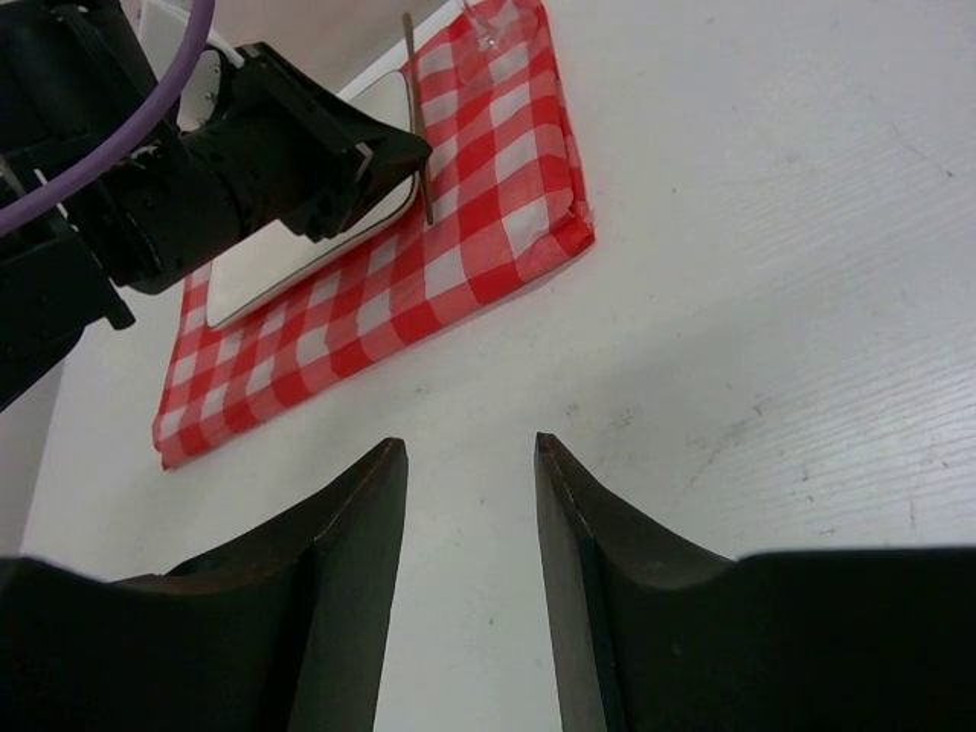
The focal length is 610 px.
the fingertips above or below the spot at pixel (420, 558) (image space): Above.
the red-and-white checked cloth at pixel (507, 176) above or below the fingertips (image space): Above.
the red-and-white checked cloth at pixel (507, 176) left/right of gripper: Right.
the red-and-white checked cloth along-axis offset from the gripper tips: 25 cm.
